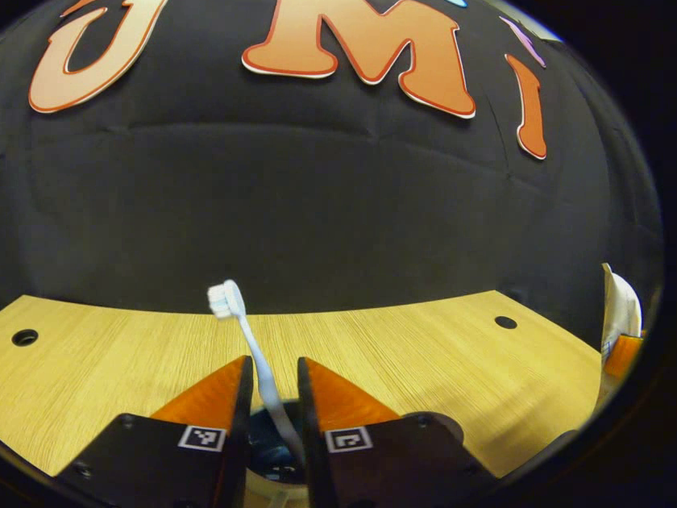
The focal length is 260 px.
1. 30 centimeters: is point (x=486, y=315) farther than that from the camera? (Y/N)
Y
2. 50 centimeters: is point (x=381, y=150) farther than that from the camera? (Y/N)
N
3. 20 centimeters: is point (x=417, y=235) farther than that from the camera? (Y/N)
Y
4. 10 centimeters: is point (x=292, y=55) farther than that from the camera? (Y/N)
Y
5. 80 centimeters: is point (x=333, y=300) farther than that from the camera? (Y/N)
N
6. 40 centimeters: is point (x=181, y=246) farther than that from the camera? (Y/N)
N
